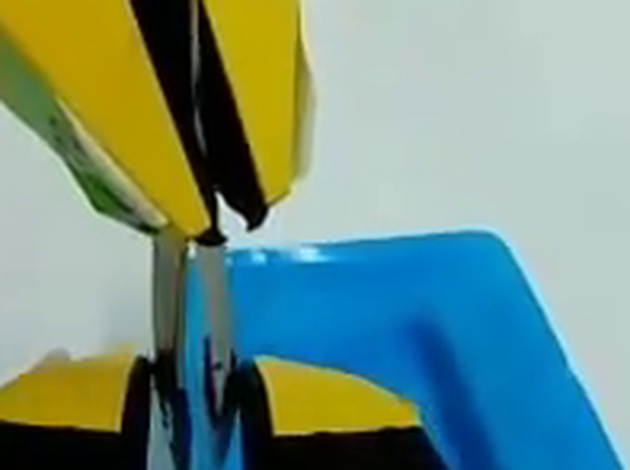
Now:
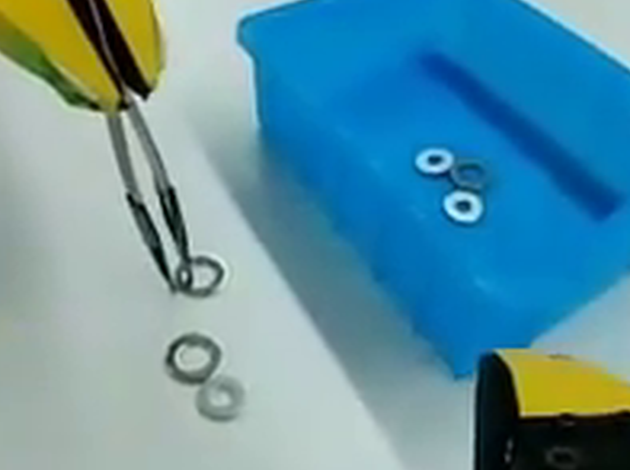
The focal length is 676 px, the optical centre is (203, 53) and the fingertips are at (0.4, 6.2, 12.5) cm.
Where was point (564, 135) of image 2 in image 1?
out of view
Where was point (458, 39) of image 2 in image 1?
[457, 318]
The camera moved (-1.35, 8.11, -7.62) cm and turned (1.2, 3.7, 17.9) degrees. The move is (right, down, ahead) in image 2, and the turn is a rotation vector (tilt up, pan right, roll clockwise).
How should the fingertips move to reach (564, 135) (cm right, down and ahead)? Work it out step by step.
Same point in image 1: out of view, so can't triangulate
Depth ≈ 25.8 cm
Right of the camera ≈ 15.4 cm
Down from the camera ≈ 3.5 cm
Offset = (right, down, depth) − fingertips = (15.4, 3.5, 25.8) − (0.4, 6.2, 12.5) = (15.0, -2.7, 13.3) cm
Would closing now pinch that exact spot? no
